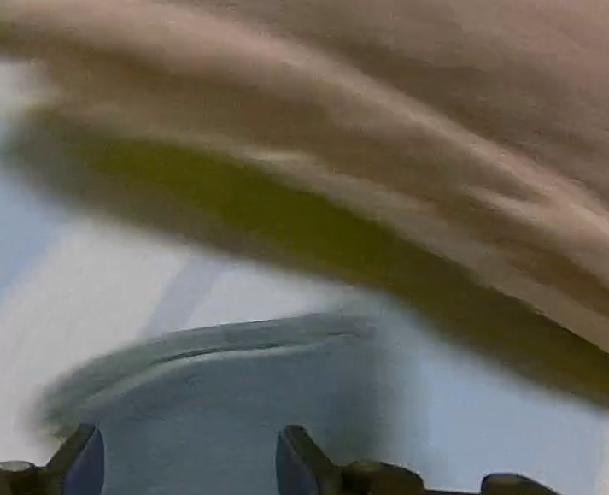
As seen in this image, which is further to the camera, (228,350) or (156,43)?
(228,350)

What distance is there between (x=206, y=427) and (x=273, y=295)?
2.63 inches

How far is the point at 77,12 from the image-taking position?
200 mm

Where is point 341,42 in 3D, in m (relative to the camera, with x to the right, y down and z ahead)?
(0.013, -0.067, 0.201)

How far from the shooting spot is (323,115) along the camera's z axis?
20.7cm

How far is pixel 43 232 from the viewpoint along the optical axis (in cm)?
25.9

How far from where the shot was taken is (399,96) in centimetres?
20.4

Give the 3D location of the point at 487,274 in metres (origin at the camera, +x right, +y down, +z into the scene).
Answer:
(0.071, 0.009, 0.241)

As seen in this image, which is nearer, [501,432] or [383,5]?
[383,5]

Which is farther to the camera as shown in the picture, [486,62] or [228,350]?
[228,350]

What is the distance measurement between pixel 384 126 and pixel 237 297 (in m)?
0.10

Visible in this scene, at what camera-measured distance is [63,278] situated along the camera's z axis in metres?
0.25

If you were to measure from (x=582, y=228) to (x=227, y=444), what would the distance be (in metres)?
0.15

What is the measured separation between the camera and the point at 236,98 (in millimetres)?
211

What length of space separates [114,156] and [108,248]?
0.06 meters

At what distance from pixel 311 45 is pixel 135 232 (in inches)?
4.61

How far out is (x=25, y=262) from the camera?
0.812 feet

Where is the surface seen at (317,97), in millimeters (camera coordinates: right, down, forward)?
(5, -48, 204)

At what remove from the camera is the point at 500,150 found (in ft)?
0.68

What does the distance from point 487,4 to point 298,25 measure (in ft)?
0.21

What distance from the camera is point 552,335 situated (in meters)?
0.28
